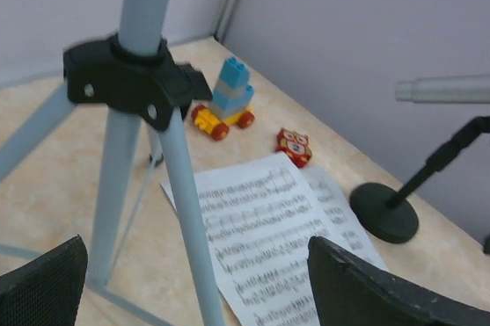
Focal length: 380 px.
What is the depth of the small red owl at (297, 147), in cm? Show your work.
Physical span ≈ 6.3 cm
Endpoints: (278, 134), (310, 157)
Apparent span = √((310 − 278)² + (157 − 134)²) = 39 px
Distance = focal length × physical span / apparent span = 380 × 6.3 / 39 = 61.4 cm
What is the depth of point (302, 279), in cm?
45.9
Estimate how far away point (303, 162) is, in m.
0.589
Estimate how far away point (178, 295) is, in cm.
40.2
